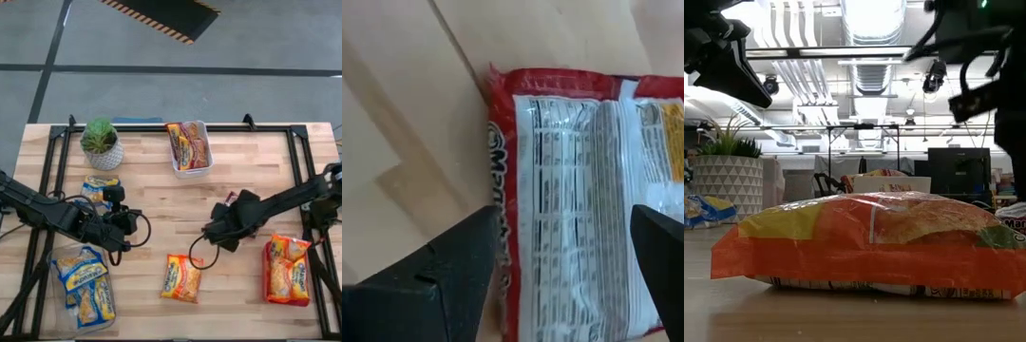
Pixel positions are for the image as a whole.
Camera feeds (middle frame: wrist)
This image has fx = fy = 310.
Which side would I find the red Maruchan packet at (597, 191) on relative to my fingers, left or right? Measured against the claw, the red Maruchan packet at (597, 191) lies right.
